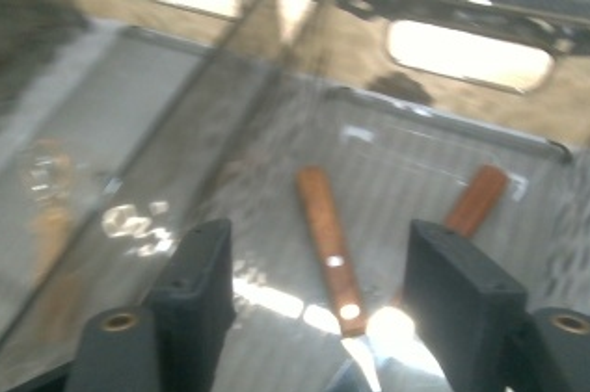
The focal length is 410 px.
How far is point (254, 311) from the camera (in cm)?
21.2
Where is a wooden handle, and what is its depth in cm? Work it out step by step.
Position in the image: (484, 190)
Opposite edges: (464, 191), (490, 209)
Size in the image = sqrt((490 - 464)**2 + (209 - 191)**2) = 32 px
Physical size ~ 1.6 cm
Distance from the camera = focal length * physical size / size in the image = 410 * 1.6 / 32 = 20.5 cm
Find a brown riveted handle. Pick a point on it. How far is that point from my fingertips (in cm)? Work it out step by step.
Where the fingertips would meet: pixel (314, 246), depth ~ 11.2 cm
Brown riveted handle: pixel (311, 177), depth ~ 23.2 cm
Ahead = object depth - fingertip depth = 23.2 - 11.2 = 12.0 cm
Right of the fingertips ~ 0.8 cm
Down from the fingertips ~ -3.3 cm
Distance = sqrt(ahead**2 + right**2 + down**2) = sqrt(12.0**2 + 0.8**2 + (-3.3)**2) = 12.5 cm
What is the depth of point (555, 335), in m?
0.062
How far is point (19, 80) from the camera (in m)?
0.301
